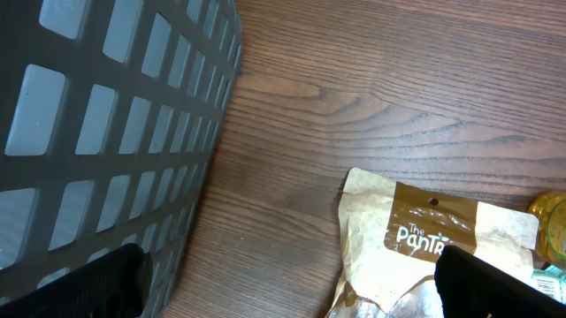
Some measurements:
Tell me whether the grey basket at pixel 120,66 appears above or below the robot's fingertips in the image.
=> The grey basket at pixel 120,66 appears above the robot's fingertips in the image.
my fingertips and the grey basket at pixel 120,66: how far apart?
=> I'd put it at 9.6 centimetres.
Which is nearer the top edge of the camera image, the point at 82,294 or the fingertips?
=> The fingertips are nearer the top of the camera image than the point at 82,294.
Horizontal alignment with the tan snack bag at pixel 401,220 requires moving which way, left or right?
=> It's right for the tan snack bag at pixel 401,220.
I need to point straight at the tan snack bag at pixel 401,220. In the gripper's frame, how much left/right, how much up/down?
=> To line the gripper up with the tan snack bag at pixel 401,220 in its own frame, it should move 9.9 centimetres to the right and 7.9 centimetres down.
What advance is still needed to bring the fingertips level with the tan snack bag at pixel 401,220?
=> Close to 12.3 centimetres.
